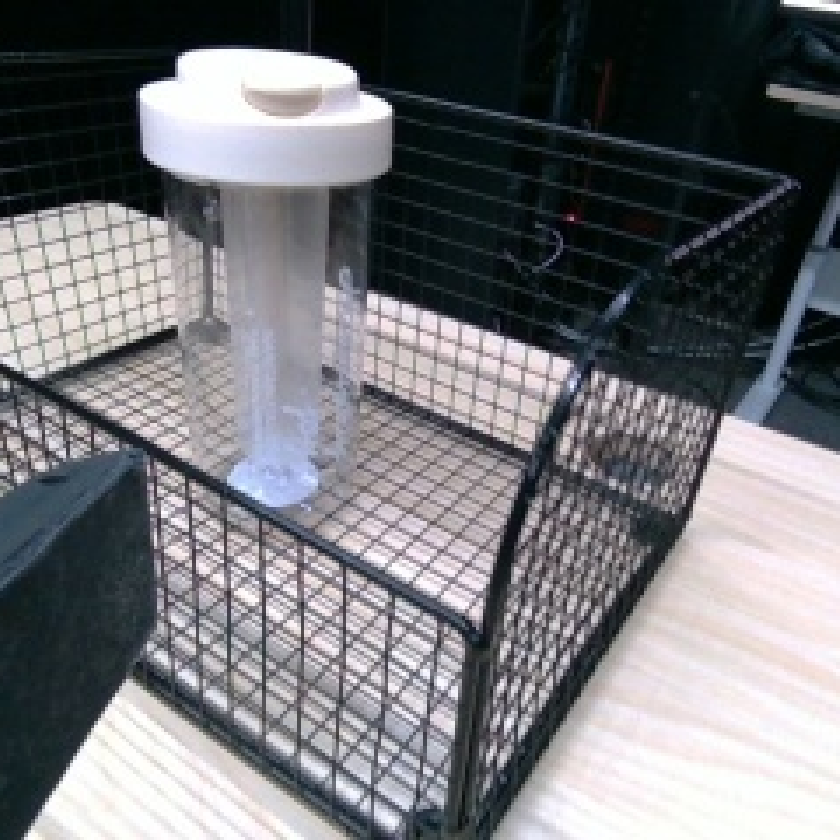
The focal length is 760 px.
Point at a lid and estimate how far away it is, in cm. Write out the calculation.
Location: (260, 117)
Opposite edges: (141, 117), (390, 117)
Span in the image = 390 − 141 = 249 px
True span ≈ 7.9 cm
Depth = focal length × true span ÷ span in the image = 760 × 7.9 ÷ 249 = 24.1 cm
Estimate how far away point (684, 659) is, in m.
0.292
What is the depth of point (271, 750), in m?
0.235
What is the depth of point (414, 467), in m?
0.378
